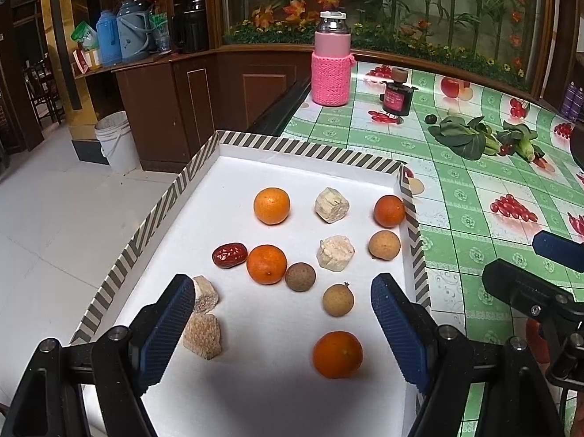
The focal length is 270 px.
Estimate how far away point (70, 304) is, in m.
0.907
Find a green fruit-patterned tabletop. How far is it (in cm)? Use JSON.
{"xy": [472, 198], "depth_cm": 29.8}
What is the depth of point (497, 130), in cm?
44.0
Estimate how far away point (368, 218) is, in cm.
26.9
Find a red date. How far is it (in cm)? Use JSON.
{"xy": [229, 255], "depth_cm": 21.1}
